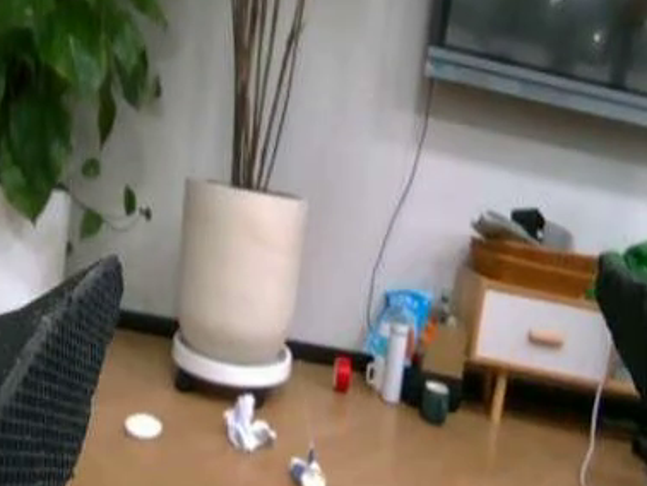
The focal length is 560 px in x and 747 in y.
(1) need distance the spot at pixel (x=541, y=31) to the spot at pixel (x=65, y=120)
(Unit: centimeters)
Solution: 164.0 cm.
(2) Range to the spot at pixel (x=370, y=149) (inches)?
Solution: 84.5 in.
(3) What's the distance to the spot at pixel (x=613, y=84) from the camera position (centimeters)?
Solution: 210.5 cm.
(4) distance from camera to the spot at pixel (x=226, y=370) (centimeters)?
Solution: 163.8 cm.
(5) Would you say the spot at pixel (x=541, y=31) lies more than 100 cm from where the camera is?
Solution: Yes.
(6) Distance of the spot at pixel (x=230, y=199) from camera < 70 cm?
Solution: No.
